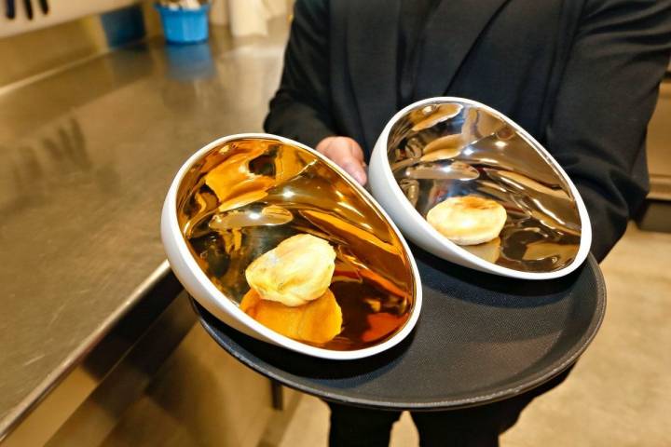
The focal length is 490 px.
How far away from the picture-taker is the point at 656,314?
52.5 inches

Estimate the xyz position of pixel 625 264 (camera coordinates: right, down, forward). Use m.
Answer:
(0.88, 0.13, 1.50)

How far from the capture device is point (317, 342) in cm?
33

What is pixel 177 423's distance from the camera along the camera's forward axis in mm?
606

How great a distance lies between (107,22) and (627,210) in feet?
3.54

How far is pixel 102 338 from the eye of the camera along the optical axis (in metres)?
0.42

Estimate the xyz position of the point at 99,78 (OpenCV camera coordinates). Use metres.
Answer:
(-0.47, -0.29, 0.98)

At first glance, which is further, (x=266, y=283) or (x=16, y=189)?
(x=16, y=189)

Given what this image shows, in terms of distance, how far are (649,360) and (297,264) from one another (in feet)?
3.93

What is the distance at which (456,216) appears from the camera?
0.43 m

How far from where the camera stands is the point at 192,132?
78 centimetres

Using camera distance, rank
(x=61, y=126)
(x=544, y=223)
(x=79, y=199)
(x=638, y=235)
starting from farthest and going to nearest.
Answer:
(x=638, y=235), (x=61, y=126), (x=79, y=199), (x=544, y=223)

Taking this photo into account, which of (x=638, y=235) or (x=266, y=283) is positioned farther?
(x=638, y=235)

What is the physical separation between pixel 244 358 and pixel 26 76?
2.91ft

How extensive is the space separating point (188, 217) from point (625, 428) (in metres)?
1.10

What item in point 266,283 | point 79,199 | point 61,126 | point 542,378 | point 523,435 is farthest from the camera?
point 523,435

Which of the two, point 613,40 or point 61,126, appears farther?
point 61,126

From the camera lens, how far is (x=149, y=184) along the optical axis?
2.07 ft

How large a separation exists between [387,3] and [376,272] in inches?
13.9

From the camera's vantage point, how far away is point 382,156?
1.37 ft

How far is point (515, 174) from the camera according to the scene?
0.49 m

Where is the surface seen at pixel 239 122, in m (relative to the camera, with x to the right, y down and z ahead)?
(-0.16, -0.17, 0.82)

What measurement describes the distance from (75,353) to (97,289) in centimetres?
8
